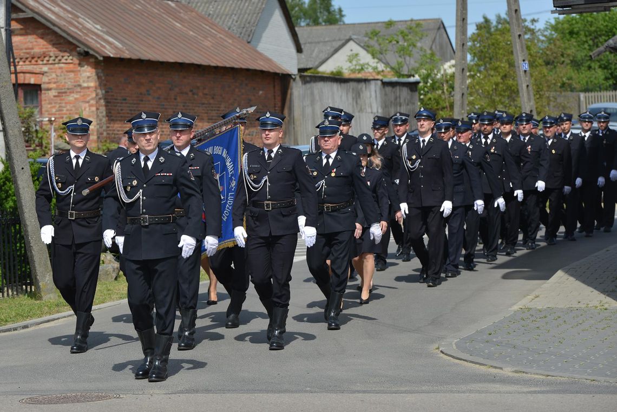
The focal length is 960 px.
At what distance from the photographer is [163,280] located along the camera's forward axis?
7781 millimetres

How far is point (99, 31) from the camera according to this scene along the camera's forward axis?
26938 mm

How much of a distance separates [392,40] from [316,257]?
35.9 meters

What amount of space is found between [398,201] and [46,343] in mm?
5586

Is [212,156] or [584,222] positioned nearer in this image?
[212,156]

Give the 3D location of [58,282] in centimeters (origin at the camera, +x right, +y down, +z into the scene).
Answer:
(-247, 76, 950)

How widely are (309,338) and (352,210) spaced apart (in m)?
1.51

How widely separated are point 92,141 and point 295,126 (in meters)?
10.2

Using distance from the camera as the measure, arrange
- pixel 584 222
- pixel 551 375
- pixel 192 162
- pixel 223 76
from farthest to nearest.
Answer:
pixel 223 76 > pixel 584 222 > pixel 192 162 > pixel 551 375

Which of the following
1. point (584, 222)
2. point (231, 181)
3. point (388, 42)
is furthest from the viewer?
point (388, 42)

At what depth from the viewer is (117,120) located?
2666cm

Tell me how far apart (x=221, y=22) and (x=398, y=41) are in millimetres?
8343

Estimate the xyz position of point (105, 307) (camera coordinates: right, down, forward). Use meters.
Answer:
(-2.57, 1.29, 12.23)

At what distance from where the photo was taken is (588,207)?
726 inches

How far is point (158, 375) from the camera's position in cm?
768

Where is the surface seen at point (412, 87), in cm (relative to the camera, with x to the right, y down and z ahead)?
(406, -464, 3775)

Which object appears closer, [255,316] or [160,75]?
[255,316]

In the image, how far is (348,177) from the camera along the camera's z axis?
10.4 meters

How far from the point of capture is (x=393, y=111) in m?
37.2

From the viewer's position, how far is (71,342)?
32.2 feet

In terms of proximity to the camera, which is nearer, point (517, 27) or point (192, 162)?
point (192, 162)

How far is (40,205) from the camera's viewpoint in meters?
9.64

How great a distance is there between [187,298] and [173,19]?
79.9ft
